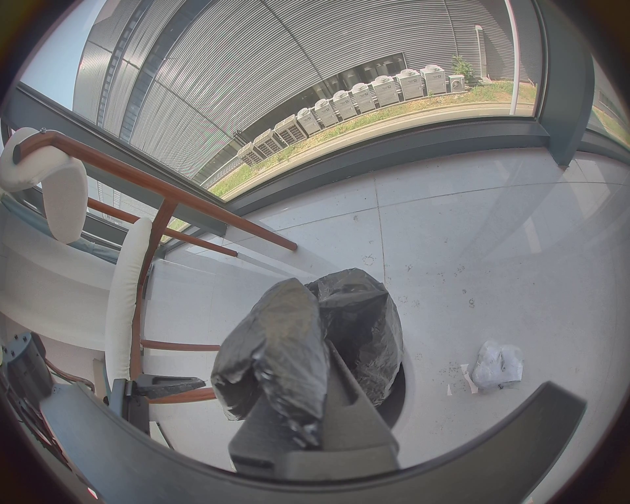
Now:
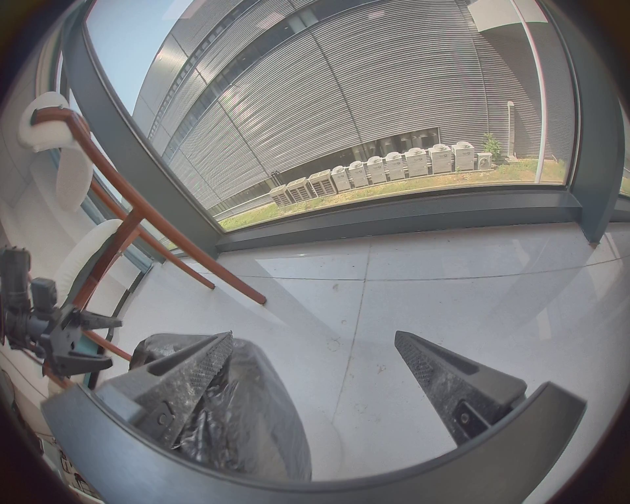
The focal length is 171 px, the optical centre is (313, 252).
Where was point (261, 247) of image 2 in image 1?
[269, 204]
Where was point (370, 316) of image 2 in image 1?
[390, 233]
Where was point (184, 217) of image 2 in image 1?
hidden
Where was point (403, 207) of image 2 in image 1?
[396, 142]
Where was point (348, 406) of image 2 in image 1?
[394, 301]
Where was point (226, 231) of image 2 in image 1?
[226, 201]
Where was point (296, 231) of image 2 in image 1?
[304, 181]
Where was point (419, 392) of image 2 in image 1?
[440, 277]
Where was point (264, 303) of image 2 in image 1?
[295, 249]
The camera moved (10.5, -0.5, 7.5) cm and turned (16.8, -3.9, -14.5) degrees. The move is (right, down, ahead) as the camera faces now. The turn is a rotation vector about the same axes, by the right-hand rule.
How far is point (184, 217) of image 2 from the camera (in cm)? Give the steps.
Match in image 1: hidden, so can't triangulate
Depth by eye ≈ 69.8 cm
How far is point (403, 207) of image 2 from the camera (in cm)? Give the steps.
Match in image 1: (396, 142)
Lens distortion: too large to triangulate
Depth by eye ≈ 39.6 cm
